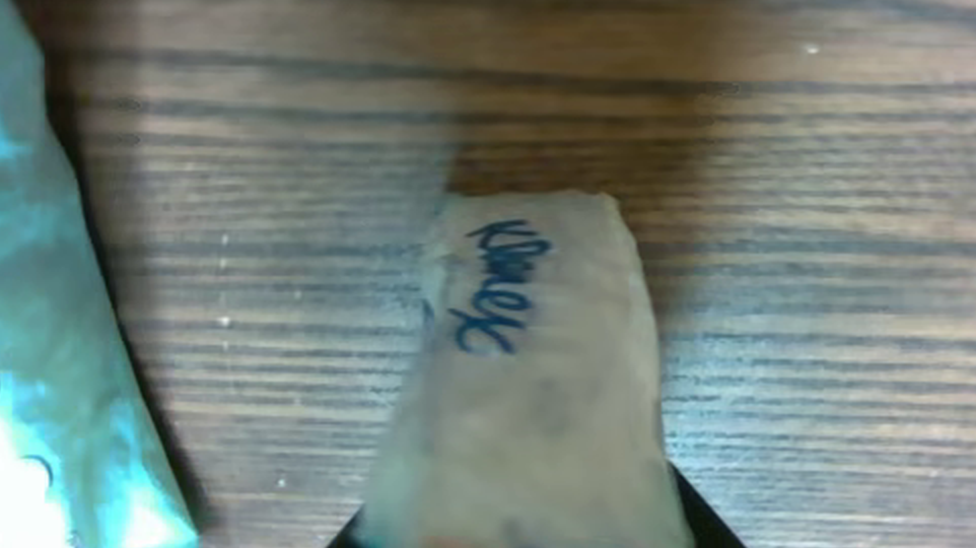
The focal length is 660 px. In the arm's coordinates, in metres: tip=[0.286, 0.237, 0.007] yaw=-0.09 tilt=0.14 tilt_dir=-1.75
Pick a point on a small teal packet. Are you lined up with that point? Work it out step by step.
Small teal packet: pixel (51, 518)
Going straight down, the gripper lands at: (559, 419)
Offset right in the image ≈ -0.068 m
Offset up in the image ≈ 0.003 m
Image right, in the arm's axes = (cos(yaw), sin(yaw)) = (cos(-0.09), sin(-0.09)) = (0.996, -0.090)
Image up, in the arm's axes = (-sin(yaw), cos(yaw)) = (0.090, 0.996)
Move = offset right × image right + offset up × image up = -0.068 × (0.996, -0.090) + 0.003 × (0.090, 0.996) = (-0.067, 0.009) m
New position = tip + move = (0.286, 0.237) + (-0.067, 0.009) = (0.219, 0.246) m
Distance to move = √((-0.067)² + 0.009²) = 0.068 m
Lined up (within 0.02 m)? 0.068 ≥ 0.02, so no
